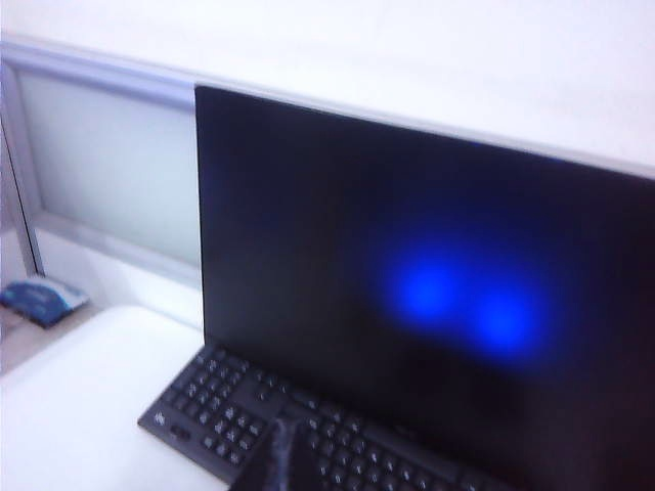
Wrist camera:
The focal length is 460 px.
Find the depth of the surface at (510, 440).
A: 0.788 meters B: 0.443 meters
B: 0.443 meters
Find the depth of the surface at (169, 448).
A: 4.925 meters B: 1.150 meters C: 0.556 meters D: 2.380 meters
C: 0.556 meters
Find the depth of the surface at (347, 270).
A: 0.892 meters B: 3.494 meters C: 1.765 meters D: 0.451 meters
D: 0.451 meters
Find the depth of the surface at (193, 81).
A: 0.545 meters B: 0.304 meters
A: 0.545 meters
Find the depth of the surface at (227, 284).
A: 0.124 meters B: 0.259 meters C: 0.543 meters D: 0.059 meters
C: 0.543 meters
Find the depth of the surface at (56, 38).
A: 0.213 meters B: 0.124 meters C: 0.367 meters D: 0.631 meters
D: 0.631 meters
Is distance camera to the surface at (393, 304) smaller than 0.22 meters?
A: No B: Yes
A: No
